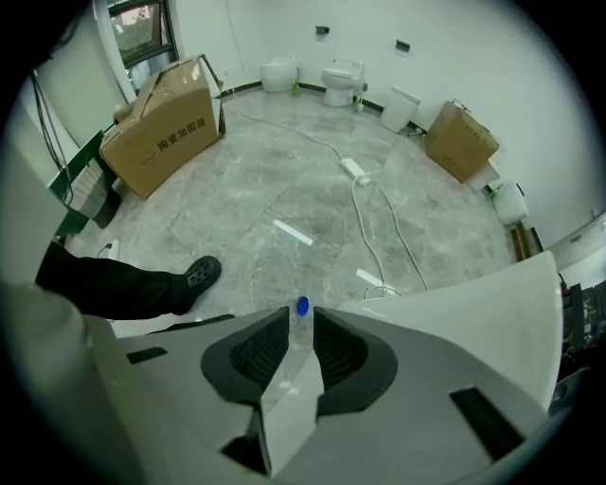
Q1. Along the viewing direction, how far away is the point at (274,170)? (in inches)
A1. 31.2

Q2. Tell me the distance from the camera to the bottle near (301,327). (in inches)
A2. 19.2

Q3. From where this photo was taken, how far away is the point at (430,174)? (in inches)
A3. 38.9

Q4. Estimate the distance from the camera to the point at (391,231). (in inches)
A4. 27.0

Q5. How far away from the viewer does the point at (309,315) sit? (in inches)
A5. 19.9

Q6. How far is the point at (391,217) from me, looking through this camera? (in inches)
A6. 28.5

